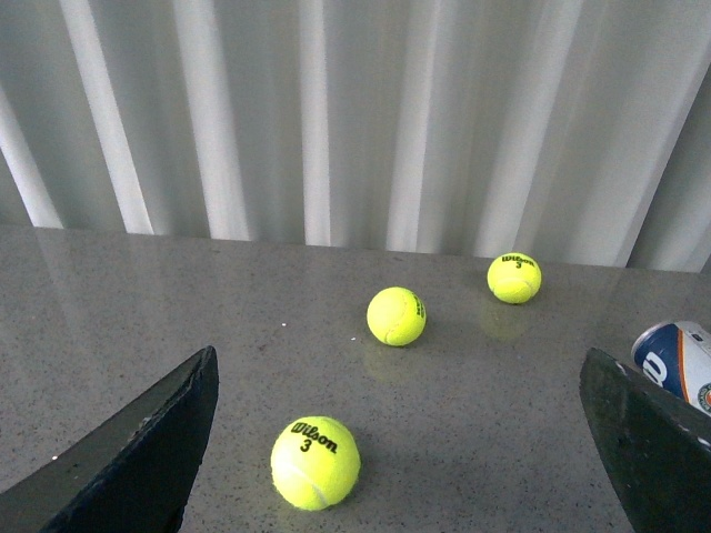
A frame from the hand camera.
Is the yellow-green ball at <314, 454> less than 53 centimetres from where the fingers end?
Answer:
Yes
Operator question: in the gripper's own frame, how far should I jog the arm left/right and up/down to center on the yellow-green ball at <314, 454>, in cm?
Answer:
Left: 3.7 centimetres and down: 20.2 centimetres
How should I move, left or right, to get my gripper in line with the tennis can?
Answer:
Right
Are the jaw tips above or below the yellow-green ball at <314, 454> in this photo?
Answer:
Above
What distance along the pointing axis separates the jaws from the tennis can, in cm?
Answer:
About 24.4 centimetres
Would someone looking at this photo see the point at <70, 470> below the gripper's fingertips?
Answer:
Yes
